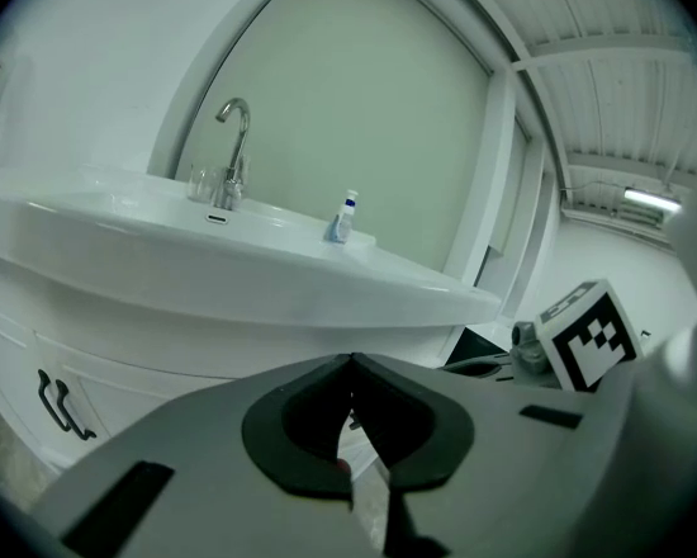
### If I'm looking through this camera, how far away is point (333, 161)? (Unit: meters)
0.698 m

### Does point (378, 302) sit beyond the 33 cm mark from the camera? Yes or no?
no

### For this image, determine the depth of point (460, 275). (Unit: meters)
1.159 m

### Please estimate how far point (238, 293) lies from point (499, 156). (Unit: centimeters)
164.1 cm

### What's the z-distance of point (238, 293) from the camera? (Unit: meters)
0.106 m

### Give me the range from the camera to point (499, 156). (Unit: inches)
37.9 in

